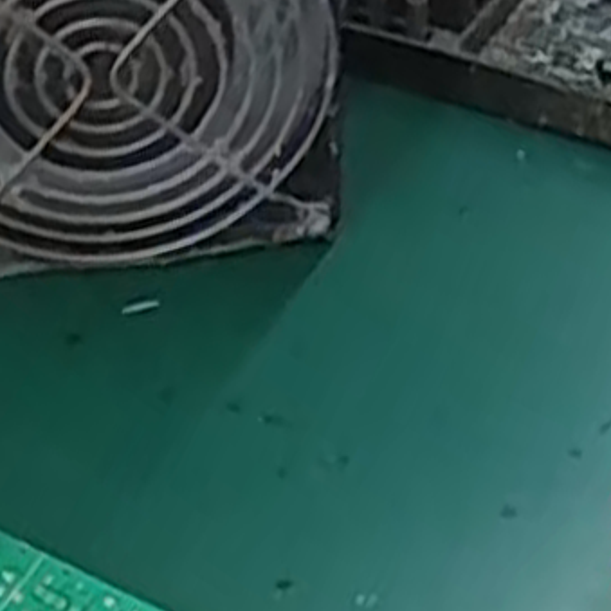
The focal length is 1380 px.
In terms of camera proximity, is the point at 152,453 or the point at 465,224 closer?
the point at 152,453

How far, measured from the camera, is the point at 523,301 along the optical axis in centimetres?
36.3

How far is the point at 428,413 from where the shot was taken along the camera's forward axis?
33.1cm

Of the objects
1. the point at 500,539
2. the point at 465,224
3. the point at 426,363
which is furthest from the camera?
the point at 465,224

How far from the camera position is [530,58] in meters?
0.436

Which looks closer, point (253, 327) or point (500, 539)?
point (500, 539)

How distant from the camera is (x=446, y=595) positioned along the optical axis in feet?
0.971

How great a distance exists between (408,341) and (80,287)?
88 millimetres

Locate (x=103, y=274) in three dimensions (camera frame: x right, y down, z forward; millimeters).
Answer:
(-54, -8, 366)

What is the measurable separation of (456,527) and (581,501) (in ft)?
0.094

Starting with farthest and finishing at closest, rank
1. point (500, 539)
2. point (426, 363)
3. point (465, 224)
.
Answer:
point (465, 224) → point (426, 363) → point (500, 539)

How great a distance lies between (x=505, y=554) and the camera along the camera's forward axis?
30.3 cm

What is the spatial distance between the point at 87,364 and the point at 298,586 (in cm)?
8.3

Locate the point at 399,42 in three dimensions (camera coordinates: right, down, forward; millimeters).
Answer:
(29, -81, 423)

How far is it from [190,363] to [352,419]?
0.043 meters

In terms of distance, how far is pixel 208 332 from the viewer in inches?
13.75

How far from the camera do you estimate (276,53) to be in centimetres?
33.4

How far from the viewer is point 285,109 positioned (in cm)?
34.5

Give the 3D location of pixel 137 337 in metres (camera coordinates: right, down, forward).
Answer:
(-0.043, 0.008, 0.349)

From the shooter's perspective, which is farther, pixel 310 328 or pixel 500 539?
pixel 310 328

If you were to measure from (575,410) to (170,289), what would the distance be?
10.7 centimetres

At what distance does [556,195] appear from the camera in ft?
1.278
